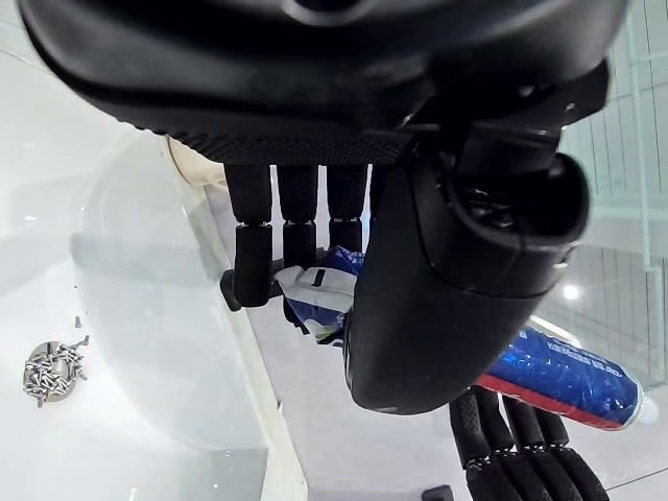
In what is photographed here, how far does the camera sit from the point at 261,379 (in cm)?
50.4

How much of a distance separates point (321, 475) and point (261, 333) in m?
0.292

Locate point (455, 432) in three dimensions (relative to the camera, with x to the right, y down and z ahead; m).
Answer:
(0.064, 0.101, 0.195)

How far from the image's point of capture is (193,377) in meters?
0.414

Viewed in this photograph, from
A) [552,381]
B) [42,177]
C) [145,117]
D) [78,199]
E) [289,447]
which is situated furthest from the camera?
[289,447]

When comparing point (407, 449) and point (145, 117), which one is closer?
point (145, 117)

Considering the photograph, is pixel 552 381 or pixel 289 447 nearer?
pixel 552 381

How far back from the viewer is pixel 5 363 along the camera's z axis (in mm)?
272

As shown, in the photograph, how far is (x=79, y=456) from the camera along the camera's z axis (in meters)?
0.311

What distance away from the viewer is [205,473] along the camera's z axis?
0.395m

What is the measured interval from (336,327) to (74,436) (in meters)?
0.364

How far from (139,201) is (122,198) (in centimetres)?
1.8

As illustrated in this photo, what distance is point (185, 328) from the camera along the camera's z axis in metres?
0.410

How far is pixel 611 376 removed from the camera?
0.129 m

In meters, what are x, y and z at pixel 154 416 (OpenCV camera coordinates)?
(-0.246, 0.187, 0.397)

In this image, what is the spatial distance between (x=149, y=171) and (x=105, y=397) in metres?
0.271

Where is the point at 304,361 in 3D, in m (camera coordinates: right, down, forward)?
(-0.081, 0.166, 0.553)

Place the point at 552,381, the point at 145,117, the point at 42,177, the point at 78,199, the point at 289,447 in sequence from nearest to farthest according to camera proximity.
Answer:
the point at 145,117, the point at 552,381, the point at 42,177, the point at 78,199, the point at 289,447

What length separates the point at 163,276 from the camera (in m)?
0.400

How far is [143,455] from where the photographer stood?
369 millimetres

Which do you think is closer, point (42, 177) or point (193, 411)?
point (42, 177)

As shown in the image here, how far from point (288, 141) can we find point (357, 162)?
0.064 feet

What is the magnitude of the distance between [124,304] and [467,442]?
0.405 meters
